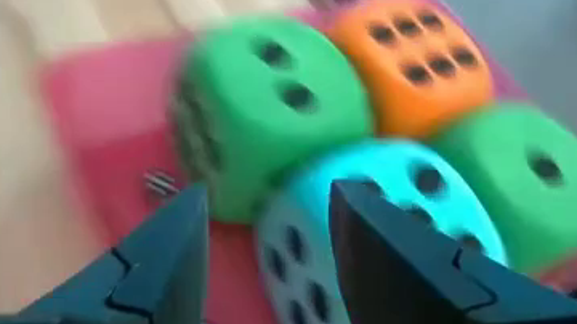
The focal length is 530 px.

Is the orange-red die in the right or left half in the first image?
Right
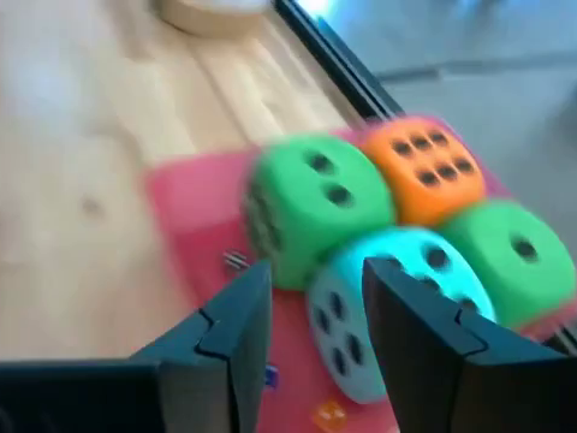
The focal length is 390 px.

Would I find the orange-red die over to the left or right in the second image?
Right
